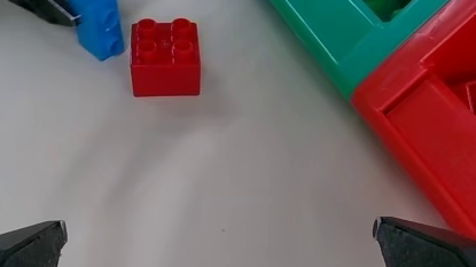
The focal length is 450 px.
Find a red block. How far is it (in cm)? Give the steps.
Position in the image: (165, 48)
Edge pixels: (164, 23), (166, 96)
Size in pixels = sqrt((166 - 164)^2 + (96 - 23)^2) = 73 px
Real size: about 3.4 cm
Distance from the camera = focal length * real size / size in pixels = 450 * 3.4 / 73 = 21.0 cm
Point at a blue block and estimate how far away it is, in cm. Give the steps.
Position in the image: (94, 2)
Edge pixels: (79, 23), (118, 12)
Size in pixels = sqrt((118 - 79)^2 + (23 - 12)^2) = 41 px
Real size: about 1.9 cm
Distance from the camera = focal length * real size / size in pixels = 450 * 1.9 / 41 = 20.9 cm
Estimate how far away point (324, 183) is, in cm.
19.3
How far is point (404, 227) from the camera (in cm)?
9.2
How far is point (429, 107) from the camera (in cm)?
16.2
